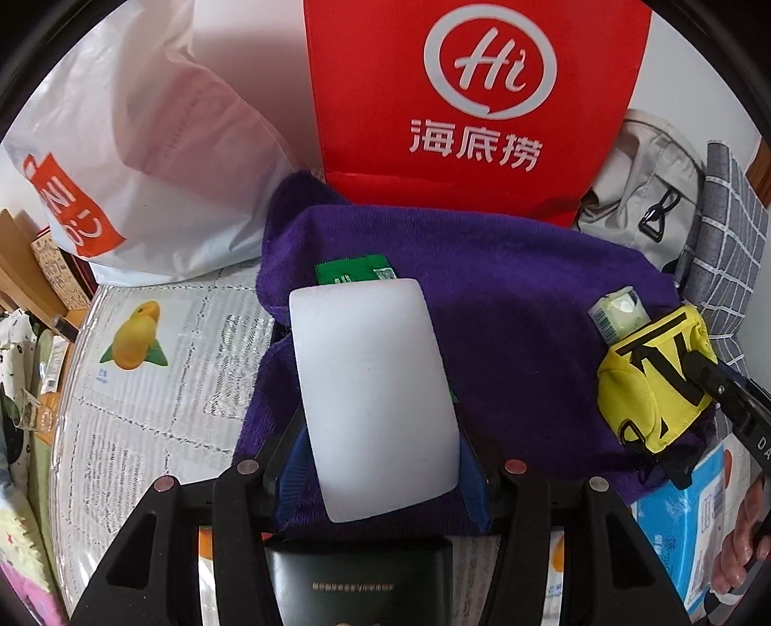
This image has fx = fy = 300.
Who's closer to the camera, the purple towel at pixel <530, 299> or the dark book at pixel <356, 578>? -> the dark book
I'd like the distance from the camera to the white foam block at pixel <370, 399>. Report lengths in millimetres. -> 93 millimetres
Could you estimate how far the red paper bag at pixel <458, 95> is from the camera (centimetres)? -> 13.7 centimetres
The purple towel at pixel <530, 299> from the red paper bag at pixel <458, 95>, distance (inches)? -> 6.3 inches
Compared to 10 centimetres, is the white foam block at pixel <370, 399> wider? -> nope
